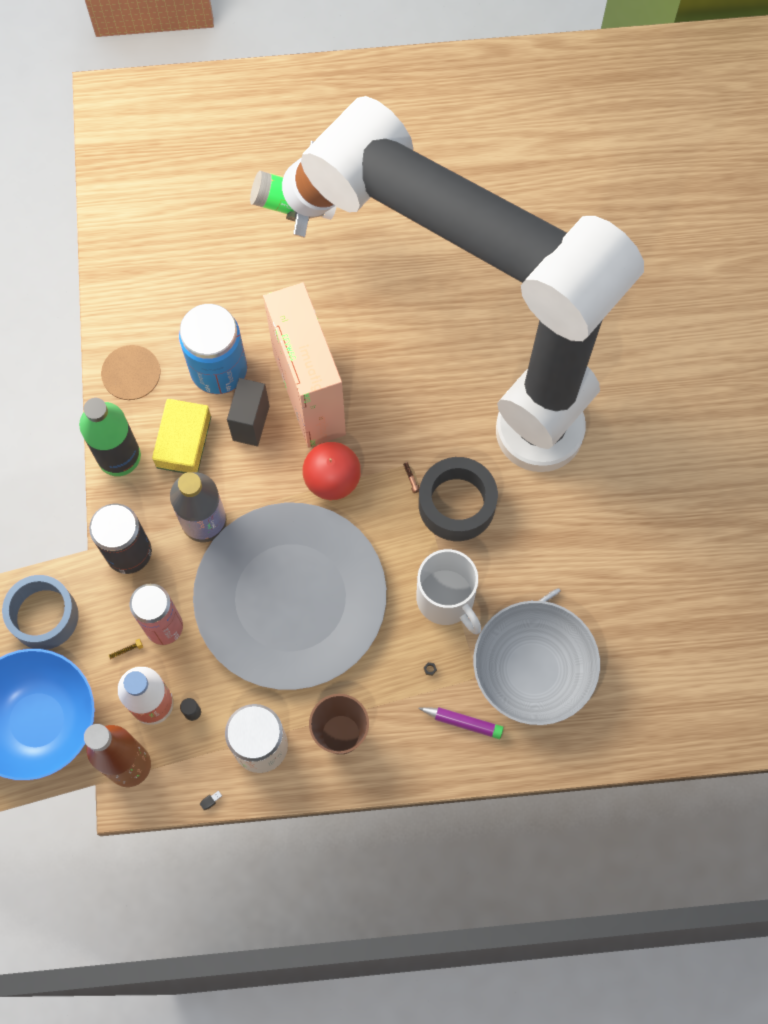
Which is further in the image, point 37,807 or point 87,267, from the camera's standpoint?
point 37,807

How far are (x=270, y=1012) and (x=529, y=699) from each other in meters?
0.936

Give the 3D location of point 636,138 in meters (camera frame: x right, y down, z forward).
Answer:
(0.391, -0.578, 2.273)

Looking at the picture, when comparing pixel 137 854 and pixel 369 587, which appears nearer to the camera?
pixel 369 587

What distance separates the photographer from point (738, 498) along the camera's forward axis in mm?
2089

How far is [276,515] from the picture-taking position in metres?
2.065

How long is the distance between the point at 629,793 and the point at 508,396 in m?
1.024

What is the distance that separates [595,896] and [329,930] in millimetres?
480

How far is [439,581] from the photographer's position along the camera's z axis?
2.048m

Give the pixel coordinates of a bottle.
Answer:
(109,437)

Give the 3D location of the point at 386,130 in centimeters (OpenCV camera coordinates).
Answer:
(0.3, -46.5, 179.0)

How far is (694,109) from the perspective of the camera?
2.289m

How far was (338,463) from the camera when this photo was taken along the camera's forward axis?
2.028 metres

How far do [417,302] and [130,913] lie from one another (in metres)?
1.227

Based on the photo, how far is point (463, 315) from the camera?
2.180 meters

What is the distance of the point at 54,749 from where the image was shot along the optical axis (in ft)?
6.475

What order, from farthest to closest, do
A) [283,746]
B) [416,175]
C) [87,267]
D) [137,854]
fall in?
1. [137,854]
2. [87,267]
3. [283,746]
4. [416,175]

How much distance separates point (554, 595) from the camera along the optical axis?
2.037 metres
